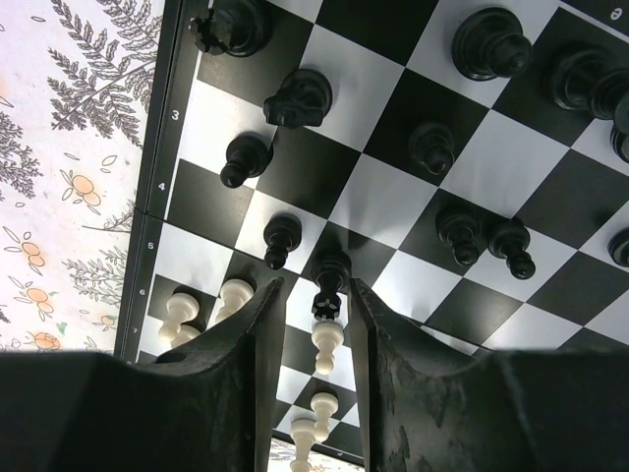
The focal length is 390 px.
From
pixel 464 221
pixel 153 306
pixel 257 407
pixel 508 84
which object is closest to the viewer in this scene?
pixel 257 407

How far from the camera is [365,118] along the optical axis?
5.22 inches

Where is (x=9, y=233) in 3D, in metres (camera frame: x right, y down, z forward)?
(-0.165, -0.004, 0.203)

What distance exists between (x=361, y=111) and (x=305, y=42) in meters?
0.028

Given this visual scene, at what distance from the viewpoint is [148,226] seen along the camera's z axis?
17.0cm

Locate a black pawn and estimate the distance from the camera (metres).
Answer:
[331, 278], 0.159 metres

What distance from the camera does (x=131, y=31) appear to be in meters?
0.141

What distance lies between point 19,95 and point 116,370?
0.179m

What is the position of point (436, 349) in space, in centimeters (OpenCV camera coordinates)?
(2.5, 2.3, 8.1)

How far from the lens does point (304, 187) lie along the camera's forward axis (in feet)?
0.491

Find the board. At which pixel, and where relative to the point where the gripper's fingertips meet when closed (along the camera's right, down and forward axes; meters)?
[155,226], offset (-0.070, -0.025, 0.020)

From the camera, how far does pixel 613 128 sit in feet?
0.406

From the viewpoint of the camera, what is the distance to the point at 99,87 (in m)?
0.154

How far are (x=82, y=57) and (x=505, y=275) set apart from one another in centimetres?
19.2

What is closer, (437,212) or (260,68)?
(260,68)

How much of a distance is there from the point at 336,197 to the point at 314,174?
13 mm

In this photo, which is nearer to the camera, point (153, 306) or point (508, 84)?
point (508, 84)

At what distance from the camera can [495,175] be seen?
13.8cm

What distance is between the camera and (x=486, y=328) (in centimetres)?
17.9
